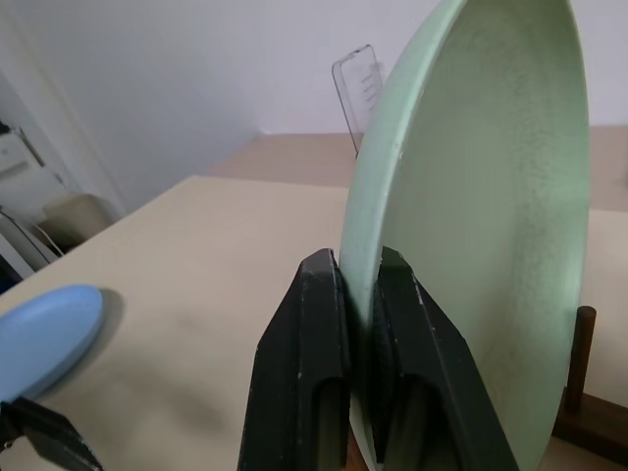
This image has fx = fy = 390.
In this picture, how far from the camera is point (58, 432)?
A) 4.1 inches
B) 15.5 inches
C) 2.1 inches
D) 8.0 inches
D) 8.0 inches
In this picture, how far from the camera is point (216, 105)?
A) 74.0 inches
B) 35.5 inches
B) 35.5 inches
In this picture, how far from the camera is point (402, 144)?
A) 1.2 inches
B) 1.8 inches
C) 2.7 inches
C) 2.7 inches
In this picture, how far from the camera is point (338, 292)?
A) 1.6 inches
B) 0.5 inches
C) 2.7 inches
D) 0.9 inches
C) 2.7 inches
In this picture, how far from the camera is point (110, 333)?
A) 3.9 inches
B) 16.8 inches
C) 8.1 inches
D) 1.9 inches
B) 16.8 inches
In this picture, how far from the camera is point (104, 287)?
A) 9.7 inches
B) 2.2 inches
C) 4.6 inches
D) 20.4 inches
D) 20.4 inches
